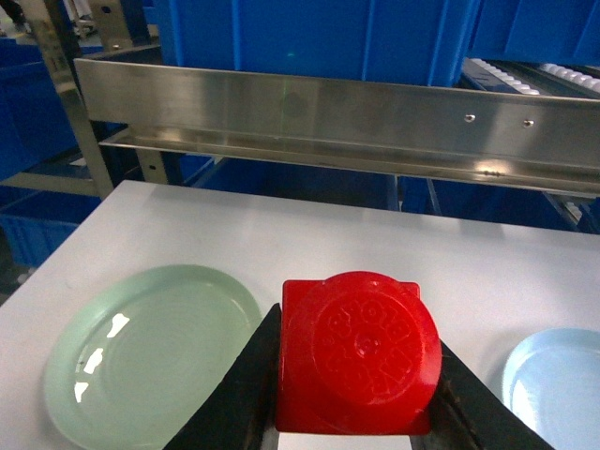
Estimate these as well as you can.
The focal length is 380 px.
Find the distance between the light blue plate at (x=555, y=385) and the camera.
The camera is 327 millimeters from the light blue plate at (x=555, y=385).
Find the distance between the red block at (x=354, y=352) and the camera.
The camera is 68 millimeters from the red block at (x=354, y=352).
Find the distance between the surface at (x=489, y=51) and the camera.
The camera is 791 millimeters from the surface at (x=489, y=51).
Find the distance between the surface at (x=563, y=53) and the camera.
The camera is 780 millimeters from the surface at (x=563, y=53).
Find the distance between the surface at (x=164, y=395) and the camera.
The camera is 314 millimeters from the surface at (x=164, y=395).
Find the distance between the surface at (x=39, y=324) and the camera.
The camera is 366 millimeters from the surface at (x=39, y=324).
